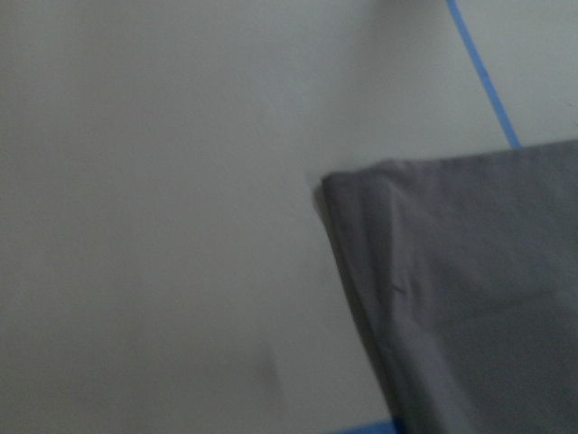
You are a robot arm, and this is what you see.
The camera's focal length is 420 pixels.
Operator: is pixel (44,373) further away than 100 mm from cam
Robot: yes
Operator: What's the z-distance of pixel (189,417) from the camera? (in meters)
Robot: 0.196 m
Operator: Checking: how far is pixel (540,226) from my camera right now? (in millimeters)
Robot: 313 mm
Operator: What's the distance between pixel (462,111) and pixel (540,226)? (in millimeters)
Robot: 105 mm
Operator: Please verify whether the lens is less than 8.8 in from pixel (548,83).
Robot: no
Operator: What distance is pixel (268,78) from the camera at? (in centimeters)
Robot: 28.0 cm
